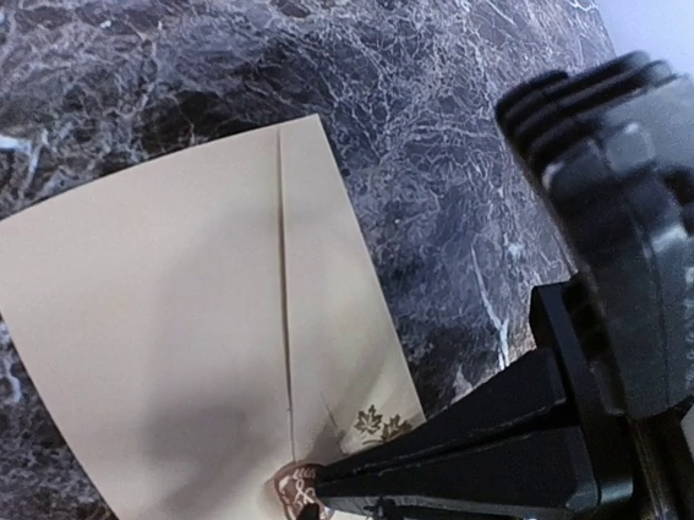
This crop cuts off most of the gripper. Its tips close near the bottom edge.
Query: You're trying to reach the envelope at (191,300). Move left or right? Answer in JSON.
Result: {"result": "left"}
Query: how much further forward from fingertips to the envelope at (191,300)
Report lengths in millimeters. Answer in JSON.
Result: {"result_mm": 36}
